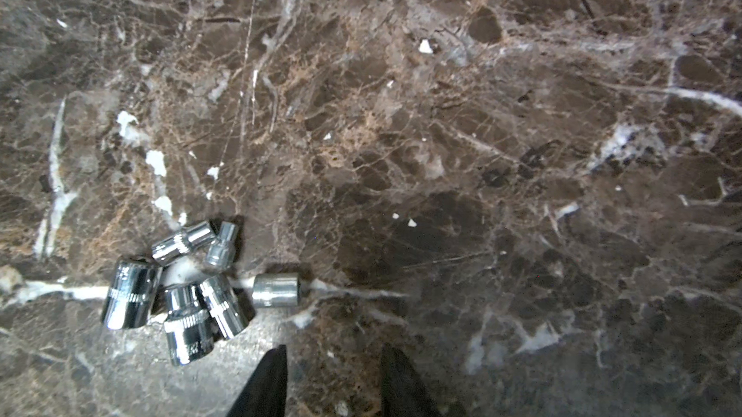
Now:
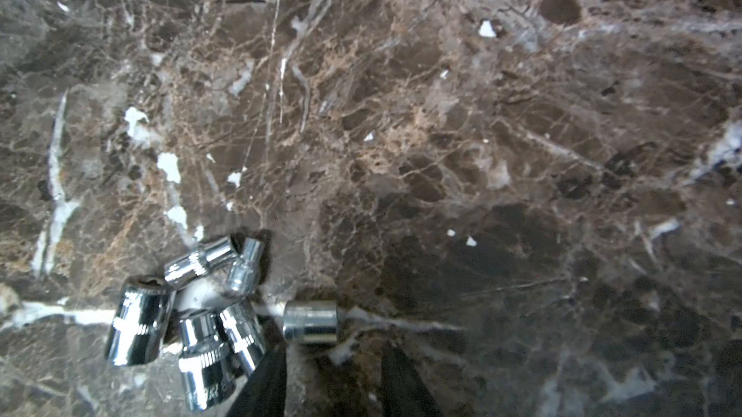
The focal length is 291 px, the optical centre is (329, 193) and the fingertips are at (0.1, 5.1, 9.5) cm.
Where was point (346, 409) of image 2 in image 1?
[308, 365]
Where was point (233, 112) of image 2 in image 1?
[212, 115]
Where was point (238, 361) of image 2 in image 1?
[216, 326]
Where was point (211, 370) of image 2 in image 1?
[191, 331]
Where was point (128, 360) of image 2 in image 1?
[121, 324]
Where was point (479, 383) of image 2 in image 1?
[418, 340]
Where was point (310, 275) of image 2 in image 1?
[277, 253]
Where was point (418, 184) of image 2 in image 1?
[368, 176]
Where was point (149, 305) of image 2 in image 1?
[139, 277]
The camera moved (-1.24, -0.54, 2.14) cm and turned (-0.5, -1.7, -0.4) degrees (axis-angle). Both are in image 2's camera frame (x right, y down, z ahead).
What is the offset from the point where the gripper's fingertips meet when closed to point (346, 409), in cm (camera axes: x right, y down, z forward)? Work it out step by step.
Match in image 1: (308, 365)
Lens distortion: small
Without the rotation = (308, 365) rotated by (0.5, 1.7, 0.4) degrees = (316, 361)
Disparity in y = 361 − 409 = -48 px
Pixels from centre = 361 − 193 = 168 px
Depth = (focal length × move down − pixels from centre × move ahead) / disparity = (291 × (-0.54) − 168 × 2.14) / (-48) = (-157.14 − 359.52) / (-48) = -516.66 / (-48) = 10.8 cm
Right of the camera ≈ 0.6 cm
Down from the camera ≈ 7.5 cm
From the fingertips = (right, down, depth) − fingertips = (0.6, 7.5, 10.8) − (0.1, 5.1, 9.5) = (0.5, 2.4, 1.3) cm
Would closing now pinch that exact spot? no
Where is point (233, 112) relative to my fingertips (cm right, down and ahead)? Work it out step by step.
Match in image 1: (212, 115)
Lens distortion: small
Without the rotation = (212, 115) rotated by (0.5, 1.7, 0.4) degrees = (222, 112)
Disparity in x = 222 − 233 = -11 px
Pixels from centre = 222 − 329 = -107 px
Depth = (focal length × move right − pixels from centre × move ahead) / disparity = (291 × (-1.24) − (-107) × 2.14) / (-11) = (-360.84 − (-228.98)) / (-11) = -131.86 / (-11) = 12.0 cm
Right of the camera ≈ -4.0 cm
Down from the camera ≈ -3.1 cm
From the fingertips = (right, down, depth) − fingertips = (-4.0, -3.1, 12.0) − (0.1, 5.1, 9.5) = (-4.1, -8.2, 2.5) cm
Would closing now pinch that exact spot? no
